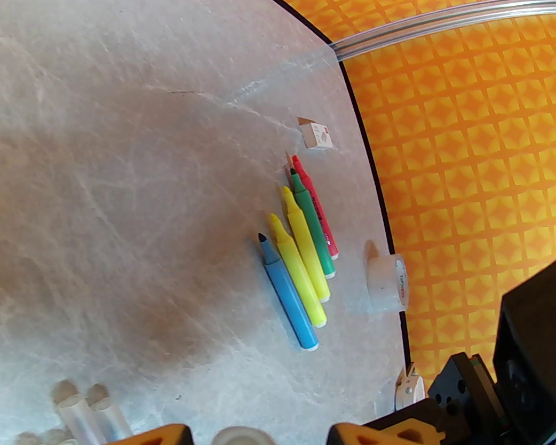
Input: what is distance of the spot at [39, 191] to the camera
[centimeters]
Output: I'd say 14.7 cm.
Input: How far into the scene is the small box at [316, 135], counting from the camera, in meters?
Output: Depth: 0.424 m.
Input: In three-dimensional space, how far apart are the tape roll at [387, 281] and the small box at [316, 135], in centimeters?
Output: I'd say 23.5 cm.
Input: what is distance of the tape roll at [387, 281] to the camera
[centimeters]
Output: 50.3 cm.
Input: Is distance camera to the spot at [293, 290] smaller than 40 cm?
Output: yes
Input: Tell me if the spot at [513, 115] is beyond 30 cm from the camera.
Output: yes
